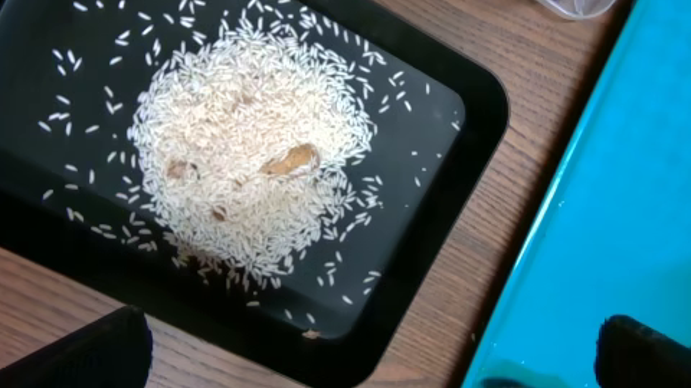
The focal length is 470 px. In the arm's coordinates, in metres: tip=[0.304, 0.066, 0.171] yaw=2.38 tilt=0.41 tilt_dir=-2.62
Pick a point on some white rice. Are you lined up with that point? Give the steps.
White rice: pixel (252, 145)
Going straight down, the gripper lands at: (337, 207)
Gap right in the image ≈ -0.044 m
Gap up in the image ≈ 0.035 m
Image right, in the arm's axes = (cos(yaw), sin(yaw)) = (cos(2.38), sin(2.38)) = (-0.724, 0.690)
Image up, in the arm's axes = (-sin(yaw), cos(yaw)) = (-0.690, -0.724)
Move = gap right × image right + gap up × image up = -0.044 × (-0.724, 0.690) + 0.035 × (-0.690, -0.724) = (0.008, -0.056) m
New position = tip + move = (0.304, 0.066) + (0.008, -0.056) = (0.312, 0.010) m
Length of the move = √(0.008² + (-0.056)²) = 0.057 m
Lined up (within 0.02 m)? 0.057 ≥ 0.02, so no
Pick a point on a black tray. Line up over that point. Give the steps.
Black tray: pixel (482, 111)
Going straight down, the gripper lands at: (337, 207)
Gap right in the image ≈ 0.078 m
Gap up in the image ≈ 0.055 m
Image right, in the arm's axes = (cos(yaw), sin(yaw)) = (cos(2.38), sin(2.38)) = (-0.724, 0.690)
Image up, in the arm's axes = (-sin(yaw), cos(yaw)) = (-0.690, -0.724)
Move = gap right × image right + gap up × image up = 0.078 × (-0.724, 0.690) + 0.055 × (-0.690, -0.724) = (-0.094, 0.014) m
New position = tip + move = (0.304, 0.066) + (-0.094, 0.014) = (0.210, 0.080) m
Length of the move = √((-0.094)² + 0.014²) = 0.095 m
Lined up before moving (within 0.02 m)? 0.095 ≥ 0.02, so no
